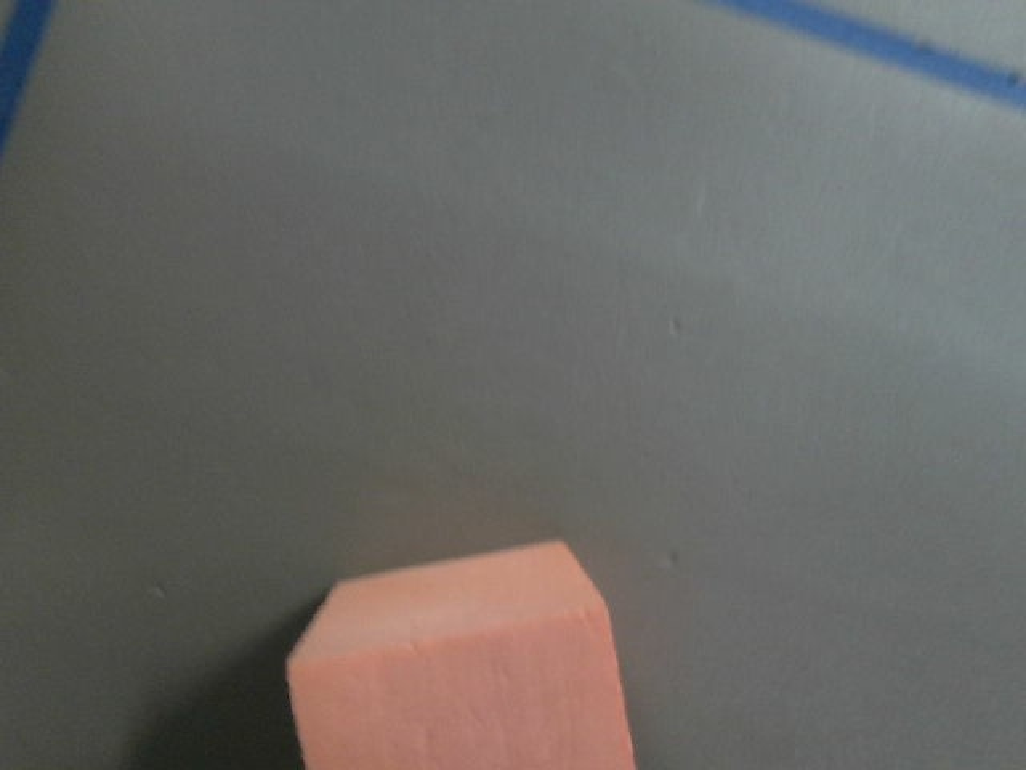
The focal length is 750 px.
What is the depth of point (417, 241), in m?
0.202
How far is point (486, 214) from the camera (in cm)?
20.4
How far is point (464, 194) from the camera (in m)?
0.203
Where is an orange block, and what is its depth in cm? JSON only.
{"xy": [456, 666], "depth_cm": 14.3}
